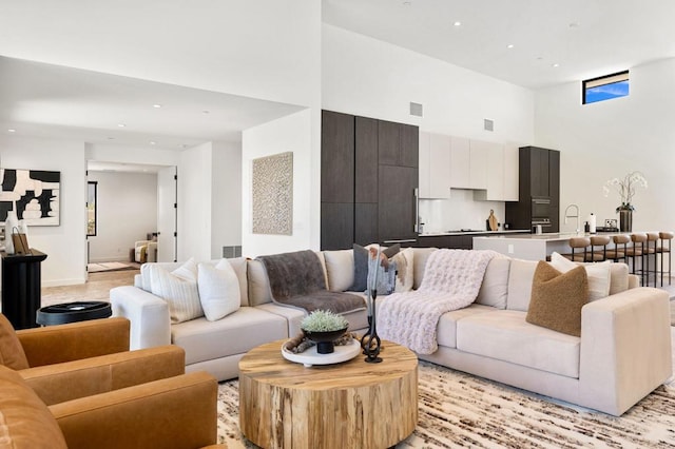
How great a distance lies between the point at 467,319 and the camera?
3199 millimetres

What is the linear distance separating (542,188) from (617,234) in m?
2.96

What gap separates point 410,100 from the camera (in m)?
7.58

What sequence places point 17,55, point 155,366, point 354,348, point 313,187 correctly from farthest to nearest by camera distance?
point 313,187, point 17,55, point 354,348, point 155,366

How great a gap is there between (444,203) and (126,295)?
631 centimetres

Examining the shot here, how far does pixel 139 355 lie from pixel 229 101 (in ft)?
13.2

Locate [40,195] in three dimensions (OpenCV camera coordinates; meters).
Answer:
(-5.00, -0.49, 7.55)

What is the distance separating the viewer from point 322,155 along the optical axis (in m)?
5.89

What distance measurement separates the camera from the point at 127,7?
429 centimetres

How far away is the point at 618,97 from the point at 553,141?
1.44 meters

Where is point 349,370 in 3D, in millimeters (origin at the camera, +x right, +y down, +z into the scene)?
(60, 728, 2236)

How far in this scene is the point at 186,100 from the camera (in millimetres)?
5258

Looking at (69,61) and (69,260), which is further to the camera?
(69,260)

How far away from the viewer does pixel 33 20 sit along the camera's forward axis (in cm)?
390

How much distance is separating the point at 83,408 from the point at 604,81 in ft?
34.1

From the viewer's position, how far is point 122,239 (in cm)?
1254

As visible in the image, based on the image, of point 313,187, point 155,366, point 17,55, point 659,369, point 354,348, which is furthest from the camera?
point 313,187

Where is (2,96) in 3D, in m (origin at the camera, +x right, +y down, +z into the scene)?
(-3.78, -1.45, 5.07)

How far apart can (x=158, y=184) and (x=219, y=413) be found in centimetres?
901

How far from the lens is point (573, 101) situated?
30.8 ft

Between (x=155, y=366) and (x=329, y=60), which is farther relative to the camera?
(x=329, y=60)

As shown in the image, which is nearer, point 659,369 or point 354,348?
point 354,348

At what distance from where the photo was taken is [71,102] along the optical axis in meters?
5.37
